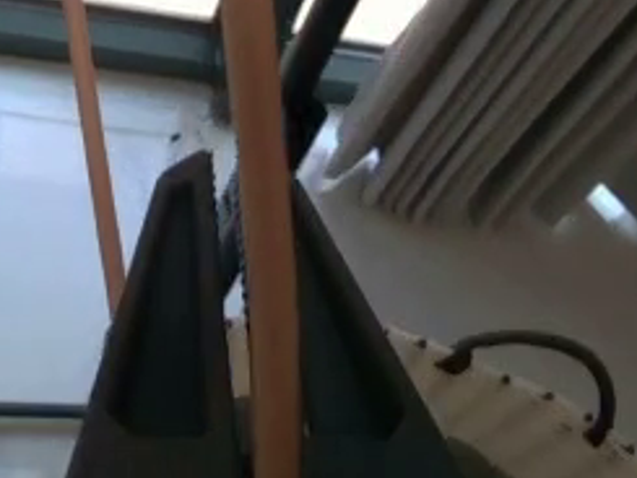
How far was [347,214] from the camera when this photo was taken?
4.655ft

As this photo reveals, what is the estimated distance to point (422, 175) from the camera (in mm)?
1388

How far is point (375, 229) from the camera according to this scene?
55.98 inches

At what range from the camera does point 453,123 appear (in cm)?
131.1

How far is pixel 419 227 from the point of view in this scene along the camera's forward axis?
1458mm

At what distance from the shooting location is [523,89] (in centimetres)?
125.6

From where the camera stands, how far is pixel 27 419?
1.06 metres

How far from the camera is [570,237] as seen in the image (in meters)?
1.55

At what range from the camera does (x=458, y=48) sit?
48.97 inches
